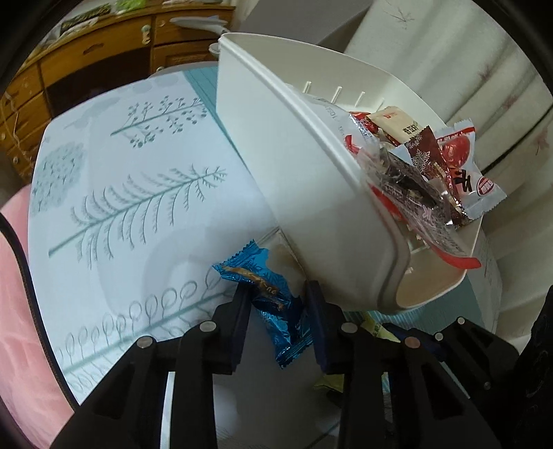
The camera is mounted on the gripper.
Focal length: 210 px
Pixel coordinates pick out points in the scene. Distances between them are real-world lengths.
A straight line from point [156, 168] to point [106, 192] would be 4.6 cm long.
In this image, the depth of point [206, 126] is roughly 18.1 cm.
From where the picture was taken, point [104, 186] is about 12.7 cm away.
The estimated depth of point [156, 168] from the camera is 14.7 cm.
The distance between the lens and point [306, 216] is 11.6 cm.
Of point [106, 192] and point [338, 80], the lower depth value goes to point [106, 192].
